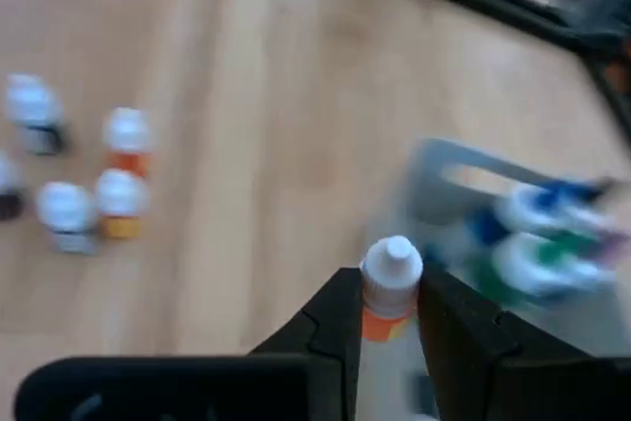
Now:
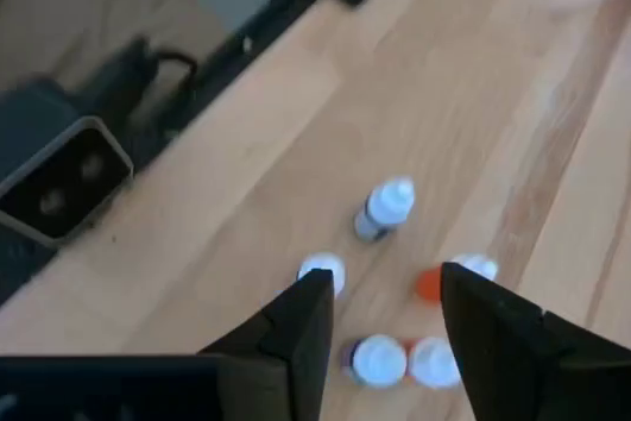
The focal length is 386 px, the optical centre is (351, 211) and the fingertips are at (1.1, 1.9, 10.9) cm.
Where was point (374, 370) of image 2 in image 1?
[60, 214]
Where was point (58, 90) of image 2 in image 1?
out of view
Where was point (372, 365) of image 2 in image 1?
[55, 211]
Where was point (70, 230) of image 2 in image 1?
out of view
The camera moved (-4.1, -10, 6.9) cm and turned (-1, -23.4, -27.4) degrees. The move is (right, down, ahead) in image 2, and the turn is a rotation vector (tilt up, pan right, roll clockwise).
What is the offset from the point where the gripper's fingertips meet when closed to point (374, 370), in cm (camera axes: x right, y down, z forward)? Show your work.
Match in image 1: (60, 214)
Lens distortion: small
With the camera's turn undone = (60, 214) rotated by (1, 23.4, 27.4) degrees = (278, 129)
Shift in y = 129 − 370 = -241 px
Pixels from centre = 129 − 211 = -82 px
Depth = (focal length × move down − pixels from centre × move ahead) ÷ shift = (386 × (-10) − (-82) × 6.9) ÷ (-241) = (-3860 − (-565.8)) ÷ (-241) = -3294.2 ÷ (-241) = 13.7 cm
Right of the camera = (x − centre x) × depth ÷ focal length = (374 − 351) × 13.7 ÷ 386 = 0.8 cm
Down from the camera = (y − centre y) × depth ÷ focal length = (370 − 211) × 13.7 ÷ 386 = 5.6 cm
From the fingertips = (right, down, depth) − fingertips = (0.8, 5.6, 13.7) − (1.1, 1.9, 10.9) = (-0.3, 3.7, 2.8) cm
Is that point where the fingertips would close? no
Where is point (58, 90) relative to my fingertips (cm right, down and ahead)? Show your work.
Match in image 1: out of view, so can't triangulate
Depth ≈ 12.5 cm
Right of the camera = (x − centre x) × depth ÷ focal length = (58 − 351) × 12.5 ÷ 386 = -9.5 cm
Down from the camera = (y − centre y) × depth ÷ focal length = (90 − 211) × 12.5 ÷ 386 = -3.9 cm
From the fingertips = (right, down, depth) − fingertips = (-9.5, -3.9, 12.5) − (1.1, 1.9, 10.9) = (-10.6, -5.8, 1.6) cm
Is that point where the fingertips would close? no
